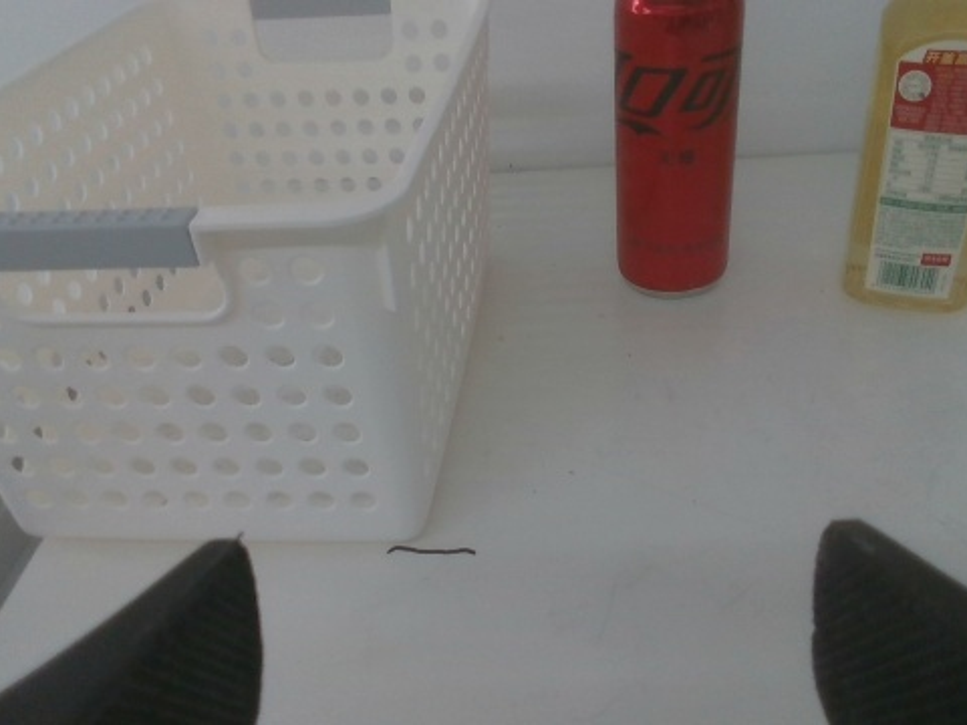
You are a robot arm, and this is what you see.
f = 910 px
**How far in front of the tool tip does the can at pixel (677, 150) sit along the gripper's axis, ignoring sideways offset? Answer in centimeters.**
roughly 31.5 centimeters

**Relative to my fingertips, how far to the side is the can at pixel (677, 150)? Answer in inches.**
2.9 inches right

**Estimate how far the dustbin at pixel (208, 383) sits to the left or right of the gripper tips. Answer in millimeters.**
99 millimeters left

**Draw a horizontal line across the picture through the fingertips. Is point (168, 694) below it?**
yes

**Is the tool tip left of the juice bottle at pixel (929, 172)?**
yes

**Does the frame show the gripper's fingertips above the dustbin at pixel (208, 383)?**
no

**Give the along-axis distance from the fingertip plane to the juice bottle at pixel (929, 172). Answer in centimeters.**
roughly 28.6 centimeters

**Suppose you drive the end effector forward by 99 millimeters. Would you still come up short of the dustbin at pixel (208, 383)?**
yes

